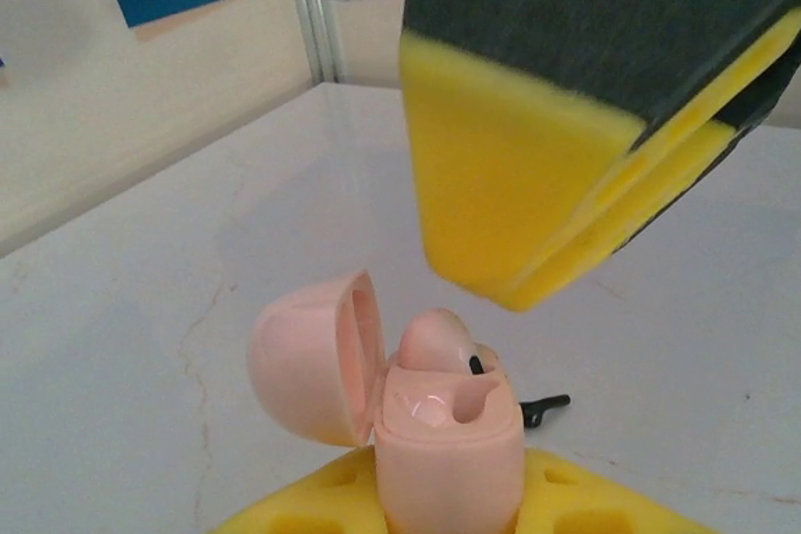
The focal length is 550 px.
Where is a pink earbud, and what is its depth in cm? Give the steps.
Pixel: (438, 343)
Edge pixels: (401, 338), (473, 342)
Apparent span = √((473 - 401)² + (342 - 338)²) = 72 px
Real span ≈ 1.2 cm
Distance = focal length · real span / apparent span = 550 · 1.2 / 72 = 9.2 cm
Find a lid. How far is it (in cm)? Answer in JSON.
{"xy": [316, 340], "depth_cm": 6.9}
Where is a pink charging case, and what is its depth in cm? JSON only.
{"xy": [447, 421], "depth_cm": 7.5}
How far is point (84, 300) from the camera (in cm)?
40.1
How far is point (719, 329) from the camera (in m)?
0.327
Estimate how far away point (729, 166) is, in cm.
48.4
